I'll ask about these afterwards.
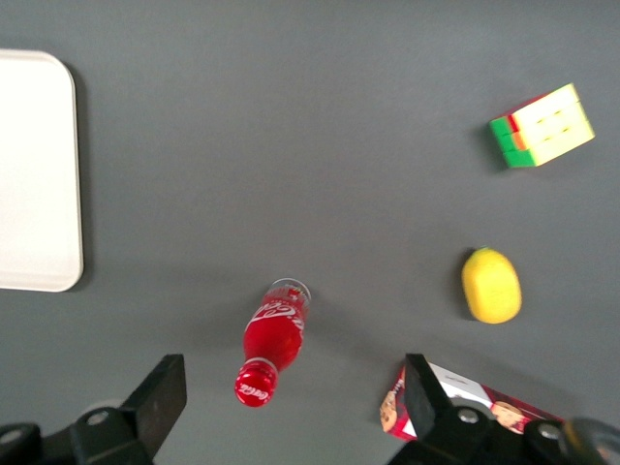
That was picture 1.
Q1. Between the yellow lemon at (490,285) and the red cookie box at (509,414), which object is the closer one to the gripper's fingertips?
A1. The yellow lemon.

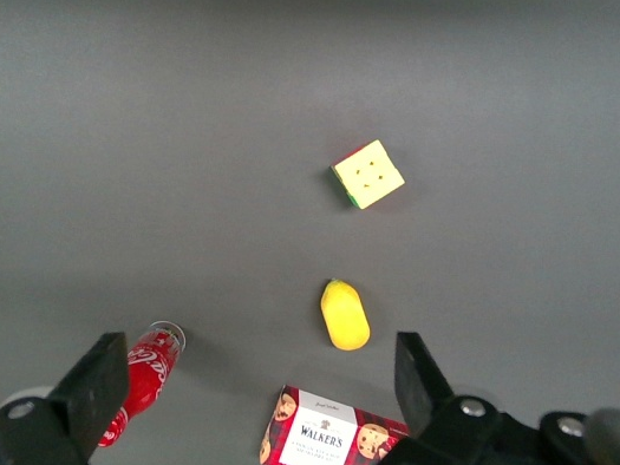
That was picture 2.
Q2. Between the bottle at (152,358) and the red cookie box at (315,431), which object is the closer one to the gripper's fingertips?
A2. The bottle.

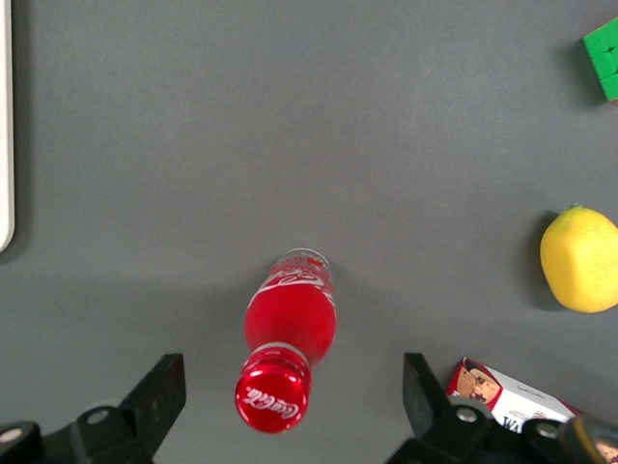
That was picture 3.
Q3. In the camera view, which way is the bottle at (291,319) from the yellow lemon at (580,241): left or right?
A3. Left.

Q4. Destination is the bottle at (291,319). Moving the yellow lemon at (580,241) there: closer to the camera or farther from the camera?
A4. Closer.

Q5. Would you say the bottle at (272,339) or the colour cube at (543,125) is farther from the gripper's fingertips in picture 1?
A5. The colour cube.

